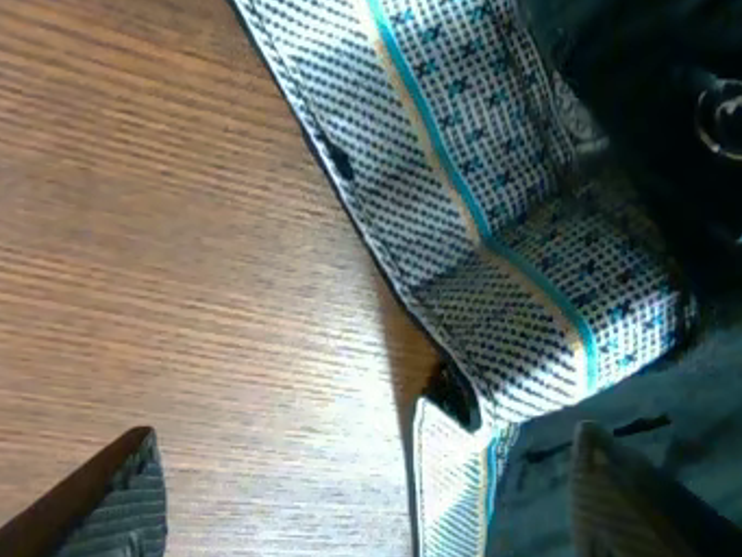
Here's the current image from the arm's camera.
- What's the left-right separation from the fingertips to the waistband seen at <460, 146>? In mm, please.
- right by 17 mm
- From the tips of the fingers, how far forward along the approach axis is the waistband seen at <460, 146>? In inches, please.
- roughly 2.2 in
